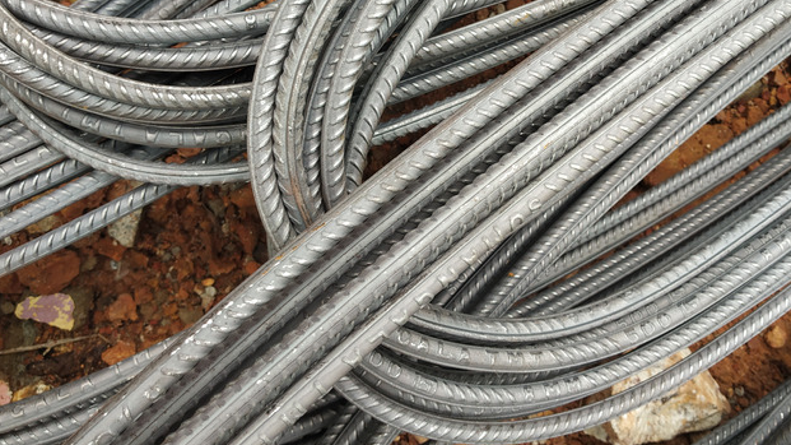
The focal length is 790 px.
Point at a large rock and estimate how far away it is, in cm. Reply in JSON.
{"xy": [665, 411], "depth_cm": 40.7}
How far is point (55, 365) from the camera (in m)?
0.389
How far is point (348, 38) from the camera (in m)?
0.304
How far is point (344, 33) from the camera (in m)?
0.313
